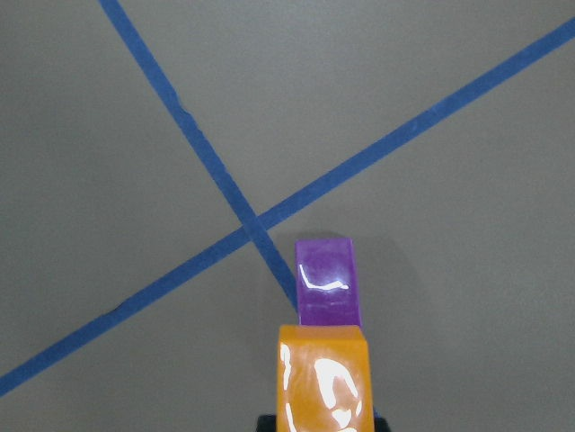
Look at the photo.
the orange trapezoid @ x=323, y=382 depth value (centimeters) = 14.2
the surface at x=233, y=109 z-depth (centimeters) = 24.5
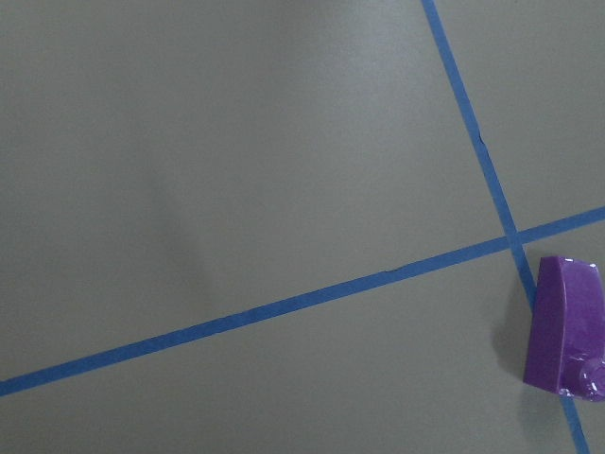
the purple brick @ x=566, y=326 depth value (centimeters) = 30.0
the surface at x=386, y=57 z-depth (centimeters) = 35.3
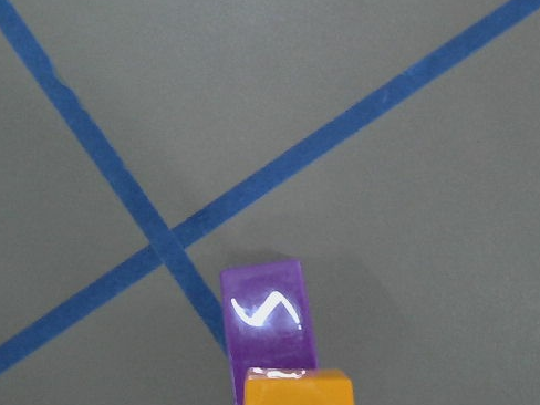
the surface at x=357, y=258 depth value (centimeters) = 21.2
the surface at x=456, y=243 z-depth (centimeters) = 21.3
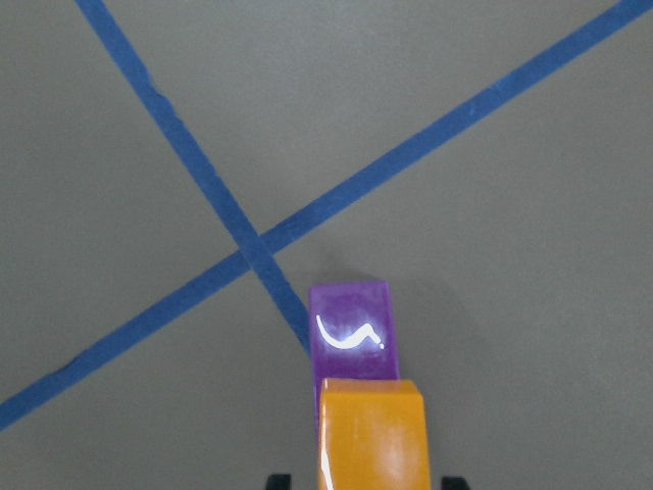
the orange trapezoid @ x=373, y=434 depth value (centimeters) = 13.8
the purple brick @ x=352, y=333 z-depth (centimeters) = 17.0
